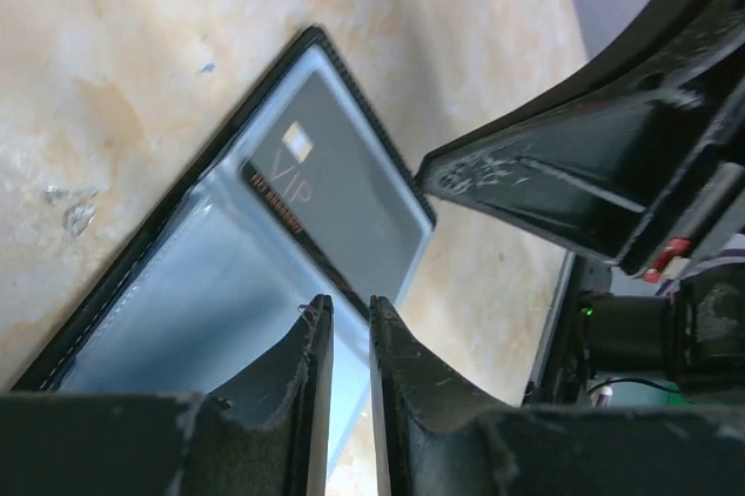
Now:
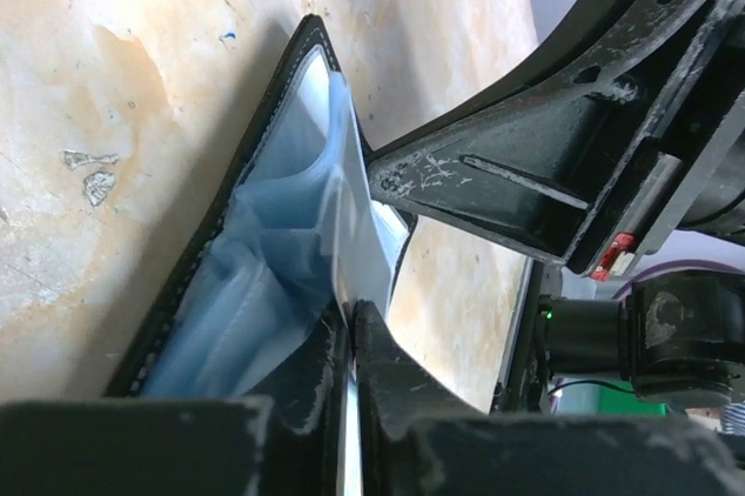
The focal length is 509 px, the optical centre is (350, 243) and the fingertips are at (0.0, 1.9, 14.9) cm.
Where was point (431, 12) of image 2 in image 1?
[440, 14]
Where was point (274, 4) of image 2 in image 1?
[255, 32]
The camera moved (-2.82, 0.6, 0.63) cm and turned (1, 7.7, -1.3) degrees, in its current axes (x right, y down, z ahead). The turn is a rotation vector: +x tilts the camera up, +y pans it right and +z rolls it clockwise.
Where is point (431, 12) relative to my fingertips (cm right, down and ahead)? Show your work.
In image 1: (440, 14)
Lens distortion: small
With the camera's turn undone = (440, 14) rotated by (-1, -7.7, 1.3) degrees = (375, 29)
Disparity in x = 375 - 431 = -56 px
Pixels from centre = 375 - 350 = 25 px
Depth = (focal length * move right - pixels from centre * move ahead) / disparity = (509 * (-2.82) - 25 * 0.63) / (-56) = (-1435.38 - 15.75) / (-56) = -1451.13 / (-56) = 25.9 cm
Right of the camera = (x - centre x) * depth / focal length = (431 - 350) * 25.9 / 509 = 4.1 cm
Down from the camera = (y - centre y) * depth / focal length = (12 - 243) * 25.9 / 509 = -11.8 cm
From the fingertips = (right, down, depth) - fingertips = (4.1, -11.8, 25.9) - (0.0, 1.9, 14.9) = (4.1, -13.7, 11.0) cm
Between the fingers? no
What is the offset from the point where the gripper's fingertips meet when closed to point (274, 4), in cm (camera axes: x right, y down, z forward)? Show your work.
In image 1: (255, 32)
Lens distortion: small
With the camera's turn undone = (255, 32) rotated by (-1, -7.7, 1.3) degrees = (188, 32)
Disparity in x = 188 - 274 = -86 px
Pixels from centre = 188 - 350 = -162 px
Depth = (focal length * move right - pixels from centre * move ahead) / disparity = (509 * (-2.82) - (-162) * 0.63) / (-86) = (-1435.38 - (-102.06)) / (-86) = -1333.32 / (-86) = 15.5 cm
Right of the camera = (x - centre x) * depth / focal length = (274 - 350) * 15.5 / 509 = -2.3 cm
Down from the camera = (y - centre y) * depth / focal length = (4 - 243) * 15.5 / 509 = -7.3 cm
From the fingertips = (right, down, depth) - fingertips = (-2.3, -7.3, 15.5) - (0.0, 1.9, 14.9) = (-2.3, -9.2, 0.6) cm
Between the fingers? no
